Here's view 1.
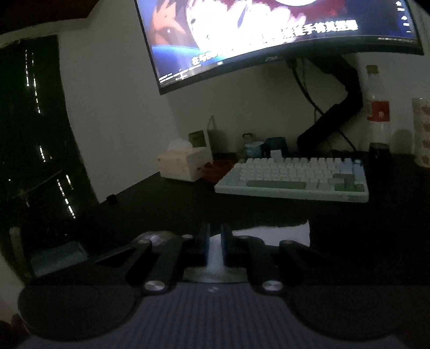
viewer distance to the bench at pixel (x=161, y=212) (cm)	40.5
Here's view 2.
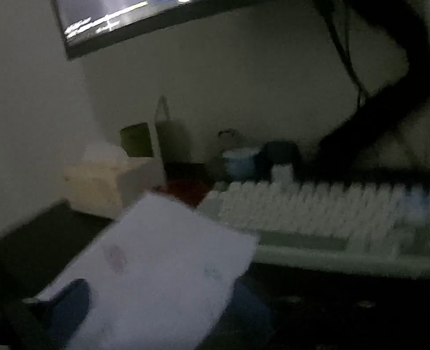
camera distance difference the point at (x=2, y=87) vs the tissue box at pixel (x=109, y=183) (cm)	30.0
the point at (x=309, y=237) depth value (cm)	31.6
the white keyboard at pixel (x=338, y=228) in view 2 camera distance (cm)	31.6
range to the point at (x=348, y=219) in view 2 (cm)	32.4
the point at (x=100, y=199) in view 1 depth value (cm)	116.0
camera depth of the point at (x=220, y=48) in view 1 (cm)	34.1
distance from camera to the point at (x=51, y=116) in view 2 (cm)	74.7
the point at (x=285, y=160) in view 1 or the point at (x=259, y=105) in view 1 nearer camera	point at (x=285, y=160) in view 1
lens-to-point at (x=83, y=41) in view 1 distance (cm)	78.6
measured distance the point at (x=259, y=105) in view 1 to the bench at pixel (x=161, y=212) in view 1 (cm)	44.3
